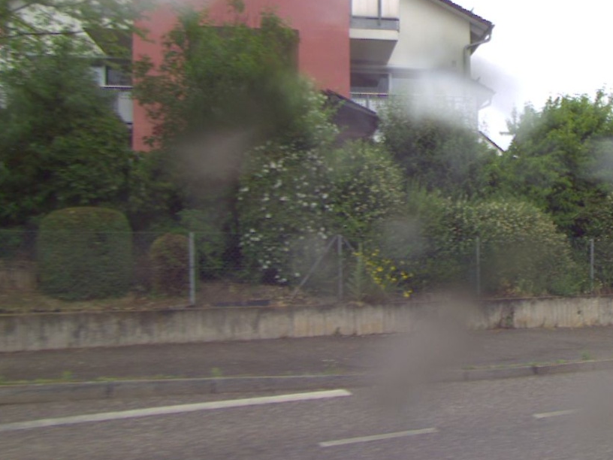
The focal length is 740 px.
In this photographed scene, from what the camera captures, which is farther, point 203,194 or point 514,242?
point 514,242

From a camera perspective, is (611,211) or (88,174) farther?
(611,211)

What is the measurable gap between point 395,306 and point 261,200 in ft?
8.55

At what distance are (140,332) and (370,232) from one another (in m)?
3.89

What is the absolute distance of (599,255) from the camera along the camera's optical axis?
44.8 ft

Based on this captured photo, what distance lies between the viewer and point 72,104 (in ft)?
35.6

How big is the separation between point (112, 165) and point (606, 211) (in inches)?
349

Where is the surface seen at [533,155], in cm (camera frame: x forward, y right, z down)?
(1380, 437, -139)

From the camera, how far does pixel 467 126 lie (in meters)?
13.8

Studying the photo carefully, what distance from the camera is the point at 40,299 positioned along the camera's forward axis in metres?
10.3

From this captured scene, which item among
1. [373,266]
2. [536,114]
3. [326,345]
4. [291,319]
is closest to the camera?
[326,345]

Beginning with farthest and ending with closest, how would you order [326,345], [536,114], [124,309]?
1. [536,114]
2. [124,309]
3. [326,345]

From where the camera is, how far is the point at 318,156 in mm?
11452

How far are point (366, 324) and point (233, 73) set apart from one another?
4.05 metres

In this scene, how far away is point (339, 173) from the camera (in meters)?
12.0

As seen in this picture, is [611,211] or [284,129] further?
[611,211]

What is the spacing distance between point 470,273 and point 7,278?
7066 millimetres

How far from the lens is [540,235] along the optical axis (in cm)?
1316

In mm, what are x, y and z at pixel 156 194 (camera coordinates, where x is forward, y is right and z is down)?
(11791, -2227, -519)

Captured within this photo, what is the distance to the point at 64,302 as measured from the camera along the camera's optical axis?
34.1 ft

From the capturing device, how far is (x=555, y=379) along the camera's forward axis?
292 inches

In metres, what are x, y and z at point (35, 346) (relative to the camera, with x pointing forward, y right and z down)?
(9.58, -3.22, 1.37)

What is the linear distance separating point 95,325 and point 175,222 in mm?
2111
